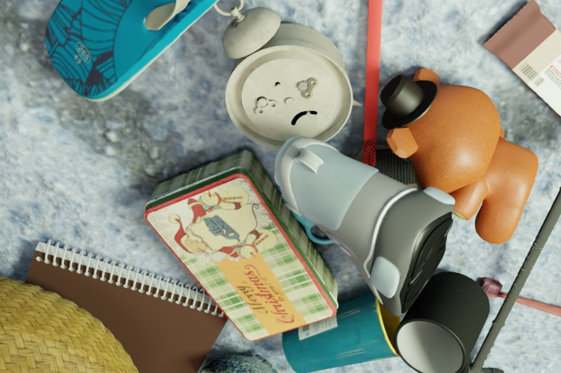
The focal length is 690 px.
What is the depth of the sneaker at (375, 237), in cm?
63.7
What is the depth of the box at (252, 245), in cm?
69.5
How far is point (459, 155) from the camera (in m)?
0.561
